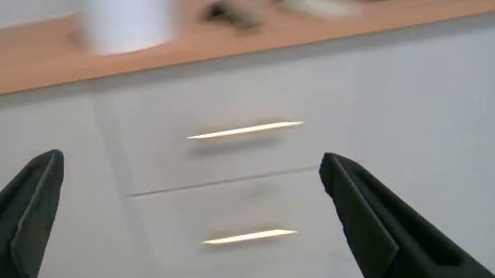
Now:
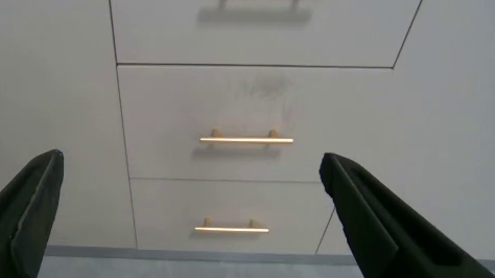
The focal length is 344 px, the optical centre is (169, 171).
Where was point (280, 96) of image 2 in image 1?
[270, 200]
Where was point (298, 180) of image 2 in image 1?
[299, 256]
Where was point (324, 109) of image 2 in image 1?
[308, 202]
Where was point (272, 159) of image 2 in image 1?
[273, 245]
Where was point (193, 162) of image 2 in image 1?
[208, 259]
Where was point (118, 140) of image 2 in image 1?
[141, 253]
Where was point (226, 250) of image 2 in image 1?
out of view
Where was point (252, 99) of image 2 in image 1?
[248, 206]
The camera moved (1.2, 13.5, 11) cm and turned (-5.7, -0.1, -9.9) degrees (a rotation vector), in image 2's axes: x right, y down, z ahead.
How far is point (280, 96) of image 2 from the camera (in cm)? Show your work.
Same point in image 1: (270, 200)
Lens distortion: small
With the camera's turn undone = (270, 200) rotated by (5.7, 0.1, 9.9) degrees = (267, 183)
Parallax in y = 183 - 96 = 87 px
Pixels from centre = 183 - 171 = 12 px
Depth = (focal length * move down - pixels from centre * move ahead) / parallax = (344 * 13.5 - 12 * 11) / 87 = (4644 - 132) / 87 = 4512 / 87 = 51.9 cm
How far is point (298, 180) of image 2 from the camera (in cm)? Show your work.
Same point in image 1: (299, 256)
Lens distortion: small
With the camera's turn undone = (299, 256) rotated by (5.7, 0.1, 9.9) degrees = (283, 241)
Parallax in y = 241 - 180 = 61 px
Pixels from centre = 241 - 171 = 70 px
Depth = (focal length * move down - pixels from centre * move ahead) / parallax = (344 * 13.5 - 70 * 11) / 61 = (4644 - 770) / 61 = 3874 / 61 = 63.5 cm
